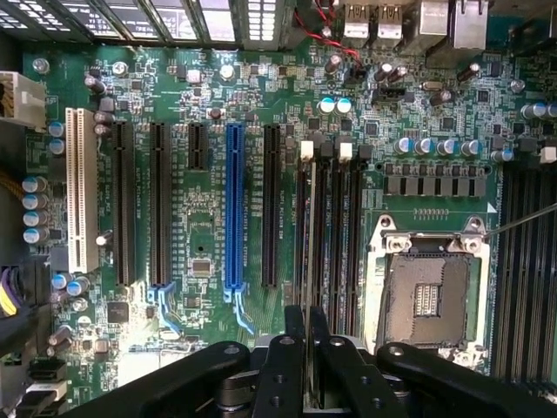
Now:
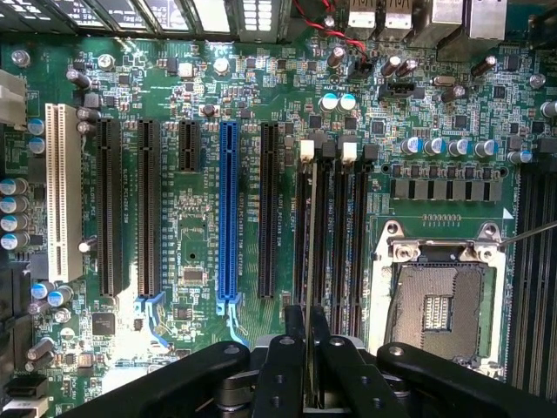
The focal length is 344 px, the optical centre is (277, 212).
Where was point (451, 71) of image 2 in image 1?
[438, 77]
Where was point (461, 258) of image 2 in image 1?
[449, 249]
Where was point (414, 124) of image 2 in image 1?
[405, 126]
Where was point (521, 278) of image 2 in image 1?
[504, 267]
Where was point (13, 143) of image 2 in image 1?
[33, 144]
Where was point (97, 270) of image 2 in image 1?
[113, 262]
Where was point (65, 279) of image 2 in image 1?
[84, 270]
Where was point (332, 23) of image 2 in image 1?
[328, 33]
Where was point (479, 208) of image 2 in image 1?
[465, 203]
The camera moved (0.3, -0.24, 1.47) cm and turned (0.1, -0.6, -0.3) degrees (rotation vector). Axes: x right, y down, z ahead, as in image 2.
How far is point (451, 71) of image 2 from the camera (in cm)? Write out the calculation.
Same point in image 1: (438, 77)
Lens distortion: small
Corrected for the turn = (438, 77) rotated by (-0.1, 0.6, 0.3) degrees = (443, 78)
Disparity in x = 443 − 451 = -8 px, too small to triangulate
Estimated depth ≈ 18.2 cm
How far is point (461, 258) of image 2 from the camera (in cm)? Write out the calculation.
Same point in image 1: (449, 249)
Lens distortion: small
Corrected for the turn = (449, 249) rotated by (-0.1, 0.6, 0.3) degrees = (453, 251)
Disparity in x = 453 − 461 = -8 px, too small to triangulate
Estimated depth ≈ 18.8 cm
